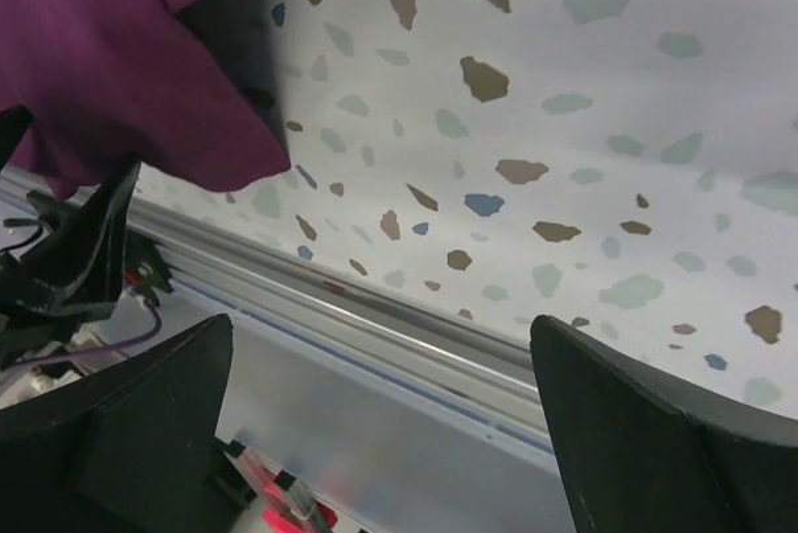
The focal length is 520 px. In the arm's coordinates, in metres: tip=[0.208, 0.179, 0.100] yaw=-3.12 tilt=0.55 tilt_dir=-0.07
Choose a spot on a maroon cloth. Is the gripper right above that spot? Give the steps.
Maroon cloth: pixel (68, 32)
Going straight down, the gripper lands at: (507, 160)
Gap right in the image ≈ -0.173 m
Gap up in the image ≈ 0.032 m
Image right, in the arm's axes = (cos(yaw), sin(yaw)) = (cos(-3.12), sin(-3.12)) = (-1.000, -0.022)
Image up, in the arm's axes = (-sin(yaw), cos(yaw)) = (0.022, -1.000)
Move = gap right × image right + gap up × image up = -0.173 × (-1.000, -0.022) + 0.032 × (0.022, -1.000) = (0.174, -0.028) m
New position = tip + move = (0.208, 0.179) + (0.174, -0.028) = (0.382, 0.151) m
Length of the move = √(0.174² + (-0.028)²) = 0.176 m
Lined up (within 0.02 m)? 0.176 ≥ 0.02, so no
